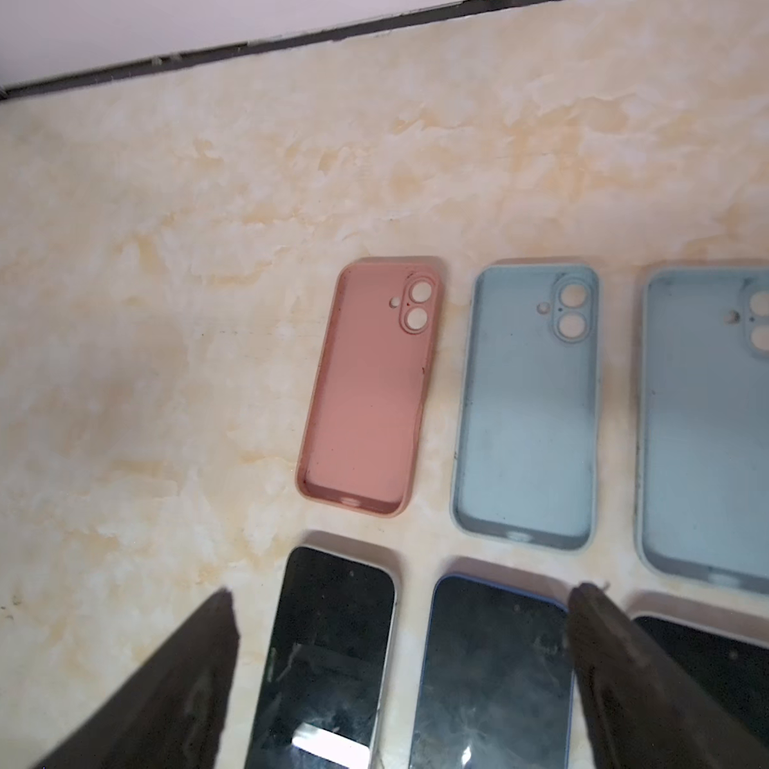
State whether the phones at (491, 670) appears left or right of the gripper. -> right
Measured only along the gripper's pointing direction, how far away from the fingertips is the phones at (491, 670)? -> 67 mm
